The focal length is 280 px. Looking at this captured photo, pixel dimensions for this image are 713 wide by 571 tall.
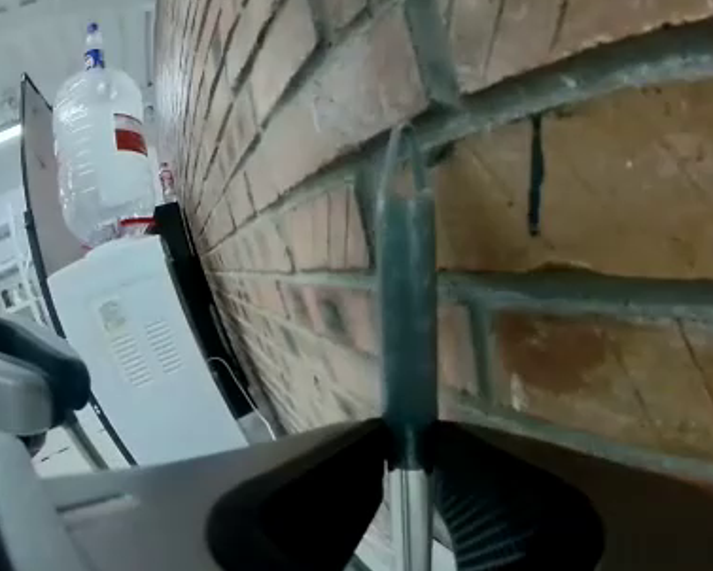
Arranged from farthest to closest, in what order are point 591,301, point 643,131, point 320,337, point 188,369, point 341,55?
point 188,369 > point 320,337 > point 341,55 > point 591,301 > point 643,131

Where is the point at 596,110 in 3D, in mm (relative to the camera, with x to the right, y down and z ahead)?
(56, -43, 47)

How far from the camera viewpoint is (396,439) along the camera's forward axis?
3.88 inches

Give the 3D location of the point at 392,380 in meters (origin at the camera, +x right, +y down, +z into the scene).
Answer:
(0.012, 0.034, 0.099)

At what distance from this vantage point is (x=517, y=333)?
89mm

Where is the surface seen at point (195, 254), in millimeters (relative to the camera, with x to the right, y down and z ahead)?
(-681, -129, 1164)

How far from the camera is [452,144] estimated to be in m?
0.086

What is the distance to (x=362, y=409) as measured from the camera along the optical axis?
0.240 metres

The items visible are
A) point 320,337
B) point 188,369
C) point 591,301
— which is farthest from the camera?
point 188,369

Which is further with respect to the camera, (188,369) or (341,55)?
(188,369)

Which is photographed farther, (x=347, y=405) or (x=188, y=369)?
(x=188, y=369)

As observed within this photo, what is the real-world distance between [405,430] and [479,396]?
0.041 meters

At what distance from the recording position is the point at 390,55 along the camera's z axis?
0.092 metres

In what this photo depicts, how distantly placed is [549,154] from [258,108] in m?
0.225

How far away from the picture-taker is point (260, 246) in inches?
12.67

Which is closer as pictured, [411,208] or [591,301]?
[591,301]

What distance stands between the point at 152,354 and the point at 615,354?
766 mm

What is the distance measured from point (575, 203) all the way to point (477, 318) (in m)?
0.056

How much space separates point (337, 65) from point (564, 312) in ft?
0.471

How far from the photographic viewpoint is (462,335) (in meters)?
0.112

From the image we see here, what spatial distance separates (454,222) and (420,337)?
43 mm

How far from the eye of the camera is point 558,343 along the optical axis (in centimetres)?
7.6

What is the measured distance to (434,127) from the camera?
89 millimetres
